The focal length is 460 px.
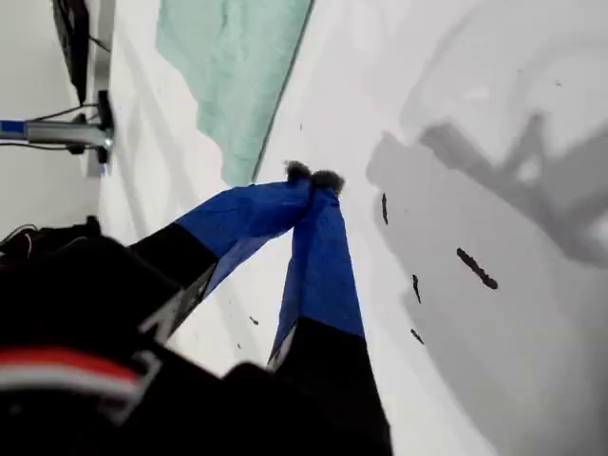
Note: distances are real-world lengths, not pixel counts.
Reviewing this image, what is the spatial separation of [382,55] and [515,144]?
0.261ft

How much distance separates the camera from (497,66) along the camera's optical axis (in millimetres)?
171

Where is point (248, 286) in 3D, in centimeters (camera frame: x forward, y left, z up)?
(36.3, 4.1, -4.6)

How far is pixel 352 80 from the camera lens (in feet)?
0.769

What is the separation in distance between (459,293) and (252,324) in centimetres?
20.4

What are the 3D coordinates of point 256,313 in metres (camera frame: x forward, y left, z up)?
(0.356, 0.033, -0.066)

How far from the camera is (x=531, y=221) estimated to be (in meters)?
0.167

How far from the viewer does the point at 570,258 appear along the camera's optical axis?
0.157m

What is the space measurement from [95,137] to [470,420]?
65.6 cm

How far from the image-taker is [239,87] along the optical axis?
307mm

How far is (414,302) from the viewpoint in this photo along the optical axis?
21.7 centimetres

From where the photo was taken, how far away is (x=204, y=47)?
347 mm

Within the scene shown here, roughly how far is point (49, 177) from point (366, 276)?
0.945m

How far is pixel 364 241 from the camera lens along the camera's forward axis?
241 mm

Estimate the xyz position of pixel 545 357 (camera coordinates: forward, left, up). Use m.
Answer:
(0.168, -0.087, -0.046)

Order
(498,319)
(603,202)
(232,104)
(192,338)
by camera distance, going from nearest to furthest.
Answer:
(603,202) < (498,319) < (232,104) < (192,338)

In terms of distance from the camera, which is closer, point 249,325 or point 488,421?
point 488,421

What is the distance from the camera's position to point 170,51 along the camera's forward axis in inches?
16.04

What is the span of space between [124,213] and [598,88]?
0.610 meters

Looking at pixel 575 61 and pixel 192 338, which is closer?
pixel 575 61

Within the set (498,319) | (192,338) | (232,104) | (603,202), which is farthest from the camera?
(192,338)

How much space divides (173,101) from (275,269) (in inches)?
8.54

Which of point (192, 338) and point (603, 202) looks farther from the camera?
point (192, 338)
